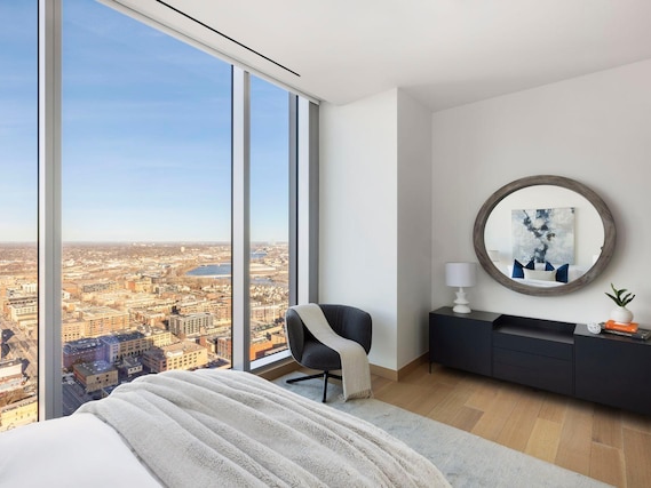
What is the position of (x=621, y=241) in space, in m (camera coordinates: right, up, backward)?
(2.41, 0.02, -2.71)

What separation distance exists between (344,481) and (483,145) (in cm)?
334

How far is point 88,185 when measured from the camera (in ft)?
7.11

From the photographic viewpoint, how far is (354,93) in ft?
10.7

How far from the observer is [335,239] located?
359 cm

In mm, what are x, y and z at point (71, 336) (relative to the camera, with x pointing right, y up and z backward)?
(-1576, -576, -2109)

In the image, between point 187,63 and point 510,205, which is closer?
point 187,63

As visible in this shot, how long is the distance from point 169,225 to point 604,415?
358 cm

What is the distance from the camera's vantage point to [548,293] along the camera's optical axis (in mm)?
2981

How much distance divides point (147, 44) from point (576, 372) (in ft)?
13.2

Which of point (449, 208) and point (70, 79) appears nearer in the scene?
point (70, 79)

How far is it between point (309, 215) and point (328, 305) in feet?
3.27

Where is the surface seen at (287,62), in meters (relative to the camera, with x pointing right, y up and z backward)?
(-0.30, 1.47, -2.72)

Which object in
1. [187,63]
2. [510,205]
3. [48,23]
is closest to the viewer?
[48,23]

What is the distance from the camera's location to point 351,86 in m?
3.12

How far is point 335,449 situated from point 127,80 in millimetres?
2613

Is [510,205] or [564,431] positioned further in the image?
[510,205]

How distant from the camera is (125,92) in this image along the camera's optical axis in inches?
92.2

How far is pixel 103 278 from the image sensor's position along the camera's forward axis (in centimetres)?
226

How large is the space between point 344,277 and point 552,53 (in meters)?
2.54

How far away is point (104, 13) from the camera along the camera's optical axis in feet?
7.36

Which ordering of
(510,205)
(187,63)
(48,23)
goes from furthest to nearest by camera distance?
(510,205) > (187,63) > (48,23)

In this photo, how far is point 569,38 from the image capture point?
233 centimetres
